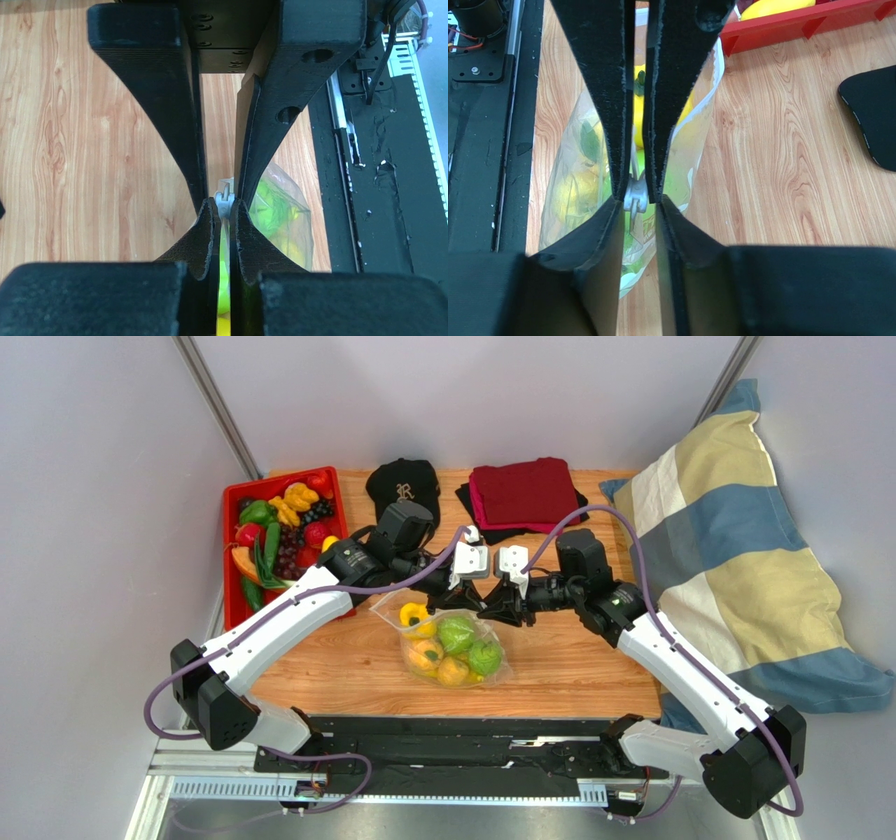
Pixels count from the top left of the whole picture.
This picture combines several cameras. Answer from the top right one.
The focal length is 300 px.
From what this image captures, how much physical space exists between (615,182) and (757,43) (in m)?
0.45

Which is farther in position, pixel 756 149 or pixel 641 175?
pixel 756 149

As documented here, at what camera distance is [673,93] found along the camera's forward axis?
0.09m

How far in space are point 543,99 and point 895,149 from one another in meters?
0.50

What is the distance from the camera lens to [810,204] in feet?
1.39

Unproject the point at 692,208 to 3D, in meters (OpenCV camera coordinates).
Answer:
(0.025, 0.052, 0.395)

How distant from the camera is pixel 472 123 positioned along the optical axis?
380 mm

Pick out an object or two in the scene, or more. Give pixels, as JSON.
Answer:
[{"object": "bag", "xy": [576, 160]}]

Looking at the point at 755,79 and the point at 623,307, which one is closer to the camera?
the point at 623,307

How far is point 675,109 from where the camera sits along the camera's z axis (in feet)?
0.29

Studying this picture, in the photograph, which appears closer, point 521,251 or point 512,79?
point 521,251

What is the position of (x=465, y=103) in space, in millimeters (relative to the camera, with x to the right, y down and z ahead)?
(-287, -90, 387)

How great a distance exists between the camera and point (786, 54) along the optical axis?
509 mm

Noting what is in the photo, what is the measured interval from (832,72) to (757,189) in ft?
0.82

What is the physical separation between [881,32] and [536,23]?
0.59 metres

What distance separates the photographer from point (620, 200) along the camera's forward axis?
12.4cm

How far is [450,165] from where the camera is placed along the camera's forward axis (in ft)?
1.16

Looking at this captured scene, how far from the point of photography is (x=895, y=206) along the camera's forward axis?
442 mm
